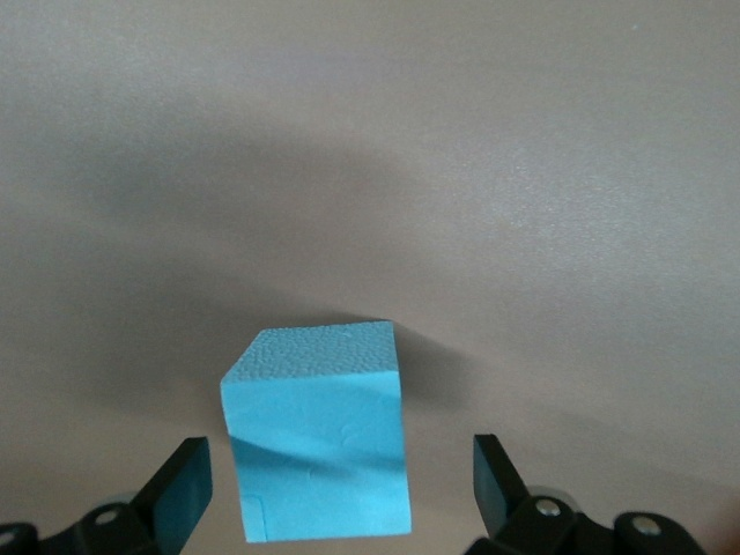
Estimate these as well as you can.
**Give the horizontal offset in the image from the fingertips to the sky-blue block at 318,451. Use mm. Reply in plain English.**
It comes to 7 millimetres left.

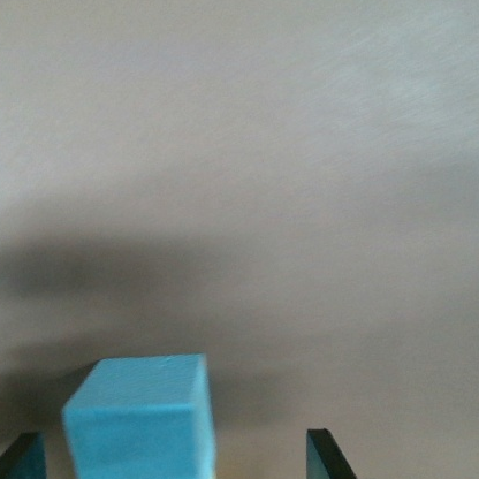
**Give the horizontal offset in the image from the fingertips to the sky-blue block at 141,439. Use mm. Reply in plain English.**
It comes to 16 millimetres left.

